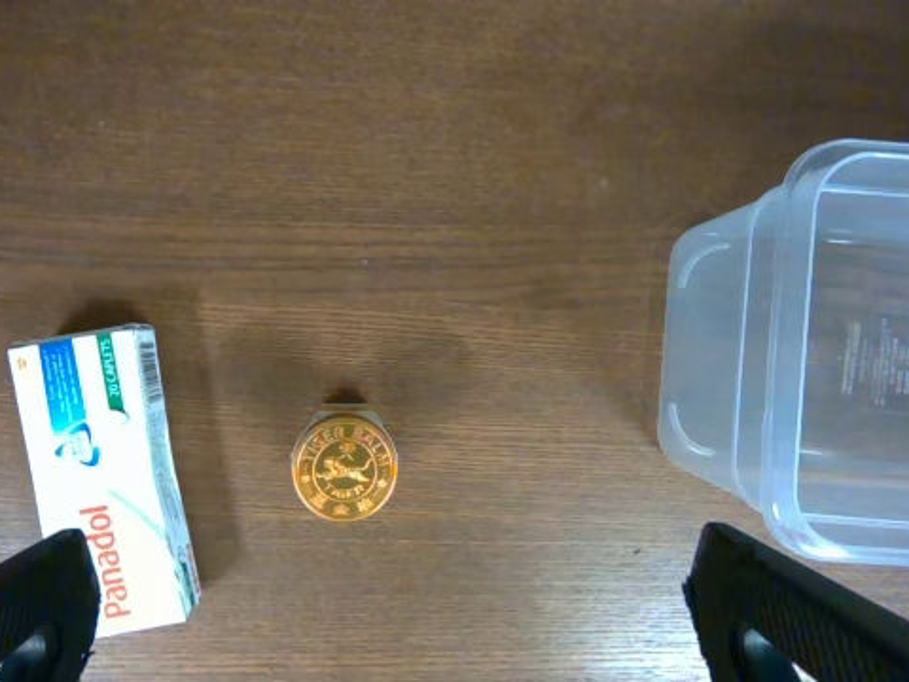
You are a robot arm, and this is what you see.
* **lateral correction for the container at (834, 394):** right
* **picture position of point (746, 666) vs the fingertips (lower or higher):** lower
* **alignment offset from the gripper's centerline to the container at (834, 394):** right 21 cm; down 8 cm
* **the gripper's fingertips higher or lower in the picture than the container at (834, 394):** lower
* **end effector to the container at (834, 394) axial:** 18 cm
